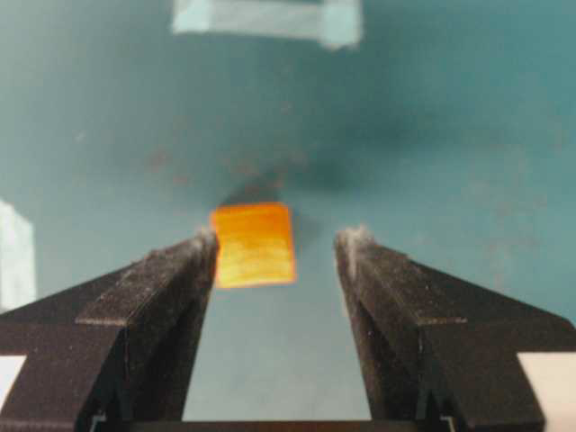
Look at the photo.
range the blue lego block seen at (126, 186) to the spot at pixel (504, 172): blue lego block not found
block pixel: (253, 244)
